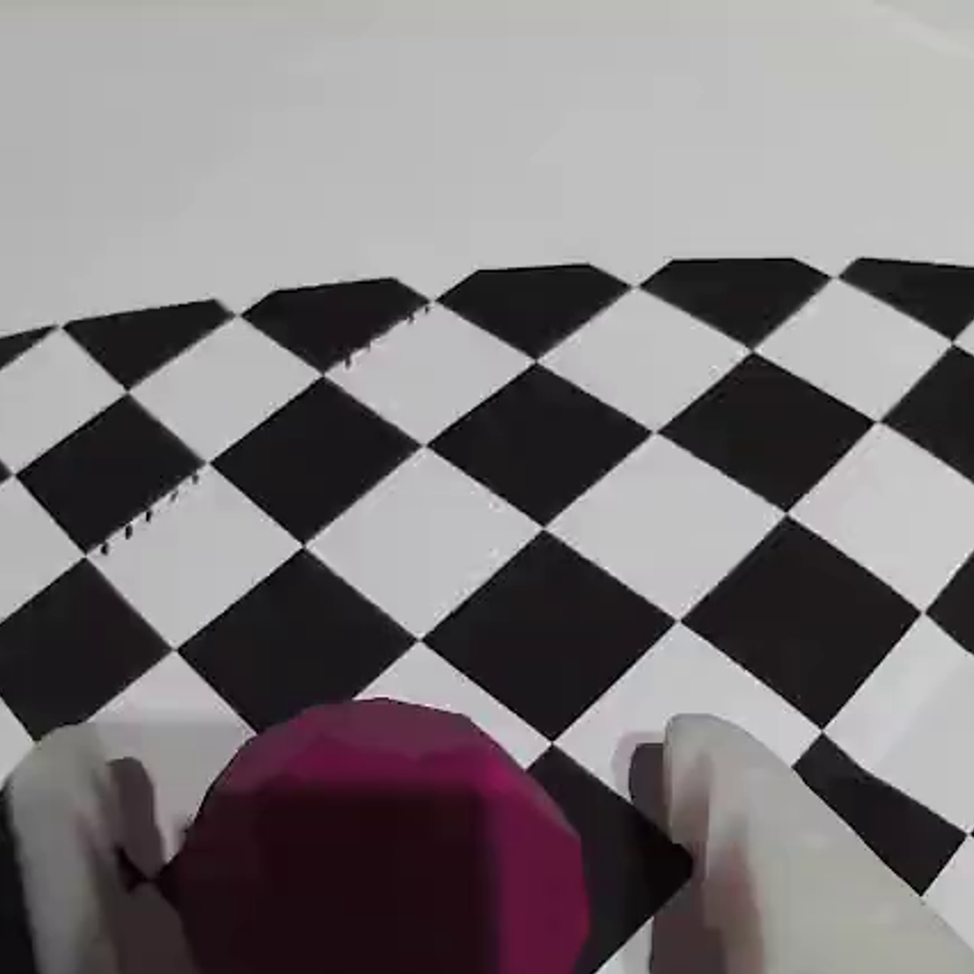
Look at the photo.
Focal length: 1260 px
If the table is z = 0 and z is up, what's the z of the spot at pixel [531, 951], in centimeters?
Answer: 2.3
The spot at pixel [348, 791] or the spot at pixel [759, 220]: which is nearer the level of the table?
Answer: spot at pixel [759, 220]
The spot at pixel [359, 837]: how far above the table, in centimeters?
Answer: 2.9
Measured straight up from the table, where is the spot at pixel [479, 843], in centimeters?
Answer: 2.8
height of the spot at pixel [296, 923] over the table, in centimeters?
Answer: 2.6
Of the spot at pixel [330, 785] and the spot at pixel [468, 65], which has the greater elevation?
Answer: spot at pixel [330, 785]
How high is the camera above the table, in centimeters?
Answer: 11.5
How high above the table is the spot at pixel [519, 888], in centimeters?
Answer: 2.5
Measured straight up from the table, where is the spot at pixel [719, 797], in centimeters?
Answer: 1.8
